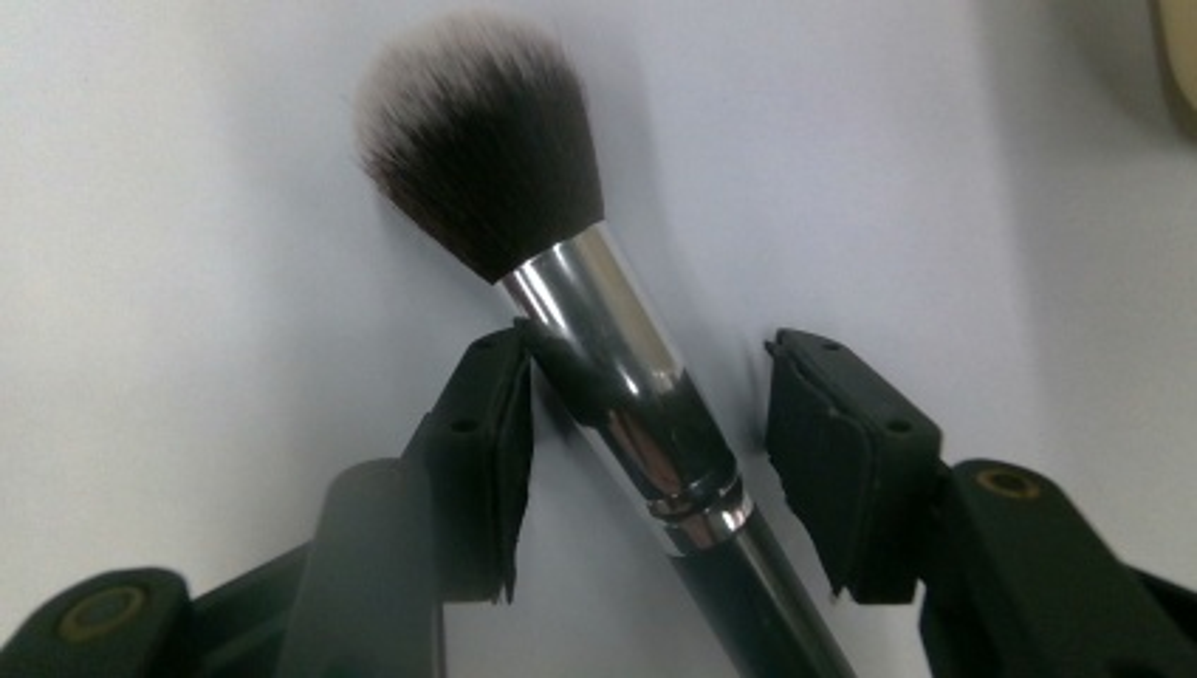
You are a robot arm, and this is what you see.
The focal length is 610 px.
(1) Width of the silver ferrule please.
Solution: 18mm
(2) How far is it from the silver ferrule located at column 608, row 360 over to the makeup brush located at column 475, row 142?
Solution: 36mm
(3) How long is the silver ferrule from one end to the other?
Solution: 52mm
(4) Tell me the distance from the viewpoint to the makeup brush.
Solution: 85mm
